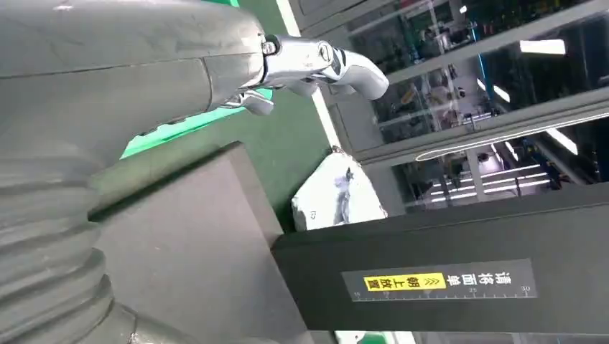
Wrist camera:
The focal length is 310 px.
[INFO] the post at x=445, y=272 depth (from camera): 36.6 centimetres.
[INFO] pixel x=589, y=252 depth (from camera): 30.1 centimetres.
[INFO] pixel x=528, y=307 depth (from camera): 34.5 centimetres.
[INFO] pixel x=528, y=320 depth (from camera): 35.1 centimetres.
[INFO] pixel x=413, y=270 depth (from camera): 38.2 centimetres.
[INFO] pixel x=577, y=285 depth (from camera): 31.6 centimetres.
